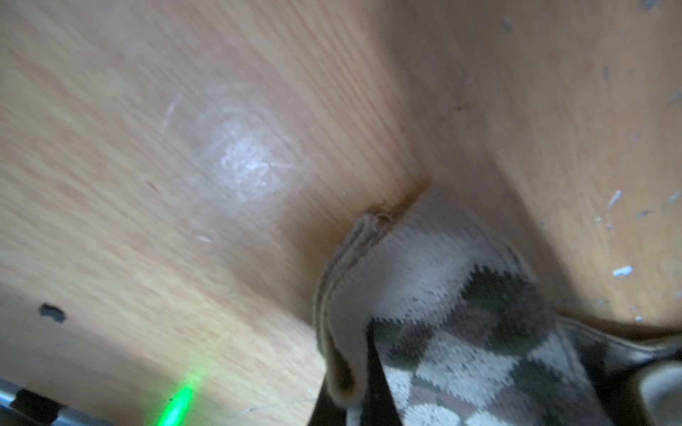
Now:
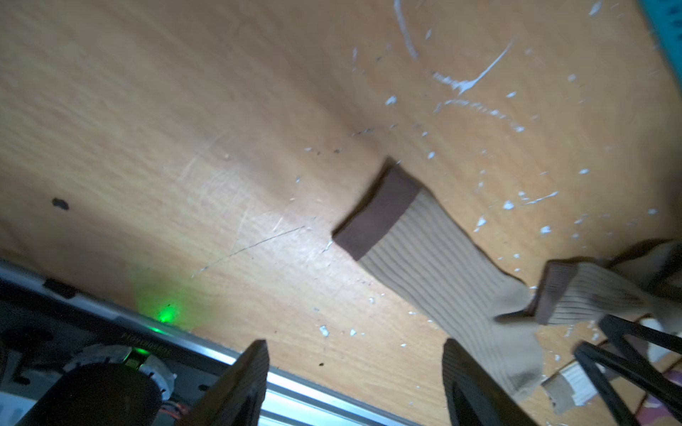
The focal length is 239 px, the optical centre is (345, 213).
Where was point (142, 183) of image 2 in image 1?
[191, 306]
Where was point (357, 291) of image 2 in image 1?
out of view
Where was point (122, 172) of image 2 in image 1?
[162, 289]
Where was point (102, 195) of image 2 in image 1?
[123, 311]
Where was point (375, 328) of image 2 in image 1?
out of view
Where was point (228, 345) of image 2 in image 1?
out of view
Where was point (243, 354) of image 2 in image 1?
moved
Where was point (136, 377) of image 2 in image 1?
moved
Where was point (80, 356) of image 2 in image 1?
moved
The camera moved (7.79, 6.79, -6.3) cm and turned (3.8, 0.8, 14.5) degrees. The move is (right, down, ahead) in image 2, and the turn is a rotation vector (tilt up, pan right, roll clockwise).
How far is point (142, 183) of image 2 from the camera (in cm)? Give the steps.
In image 1: (191, 306)
Lens distortion: small
Without the rotation = (191, 306) rotated by (-3.8, -0.8, -14.5) degrees = (212, 364)
Disparity in y = 364 - 183 = 181 px
Pixels from centre = 364 - 213 = 151 px
Depth = (focal length * move down - pixels from centre * move ahead) / disparity = (239 * 6.79 - 151 * (-6.3)) / 181 = (1622.81 - (-951.3)) / 181 = 2574.11 / 181 = 14.2 cm
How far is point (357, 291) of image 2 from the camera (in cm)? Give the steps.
In image 1: out of view, so can't triangulate
Depth ≈ 20.1 cm
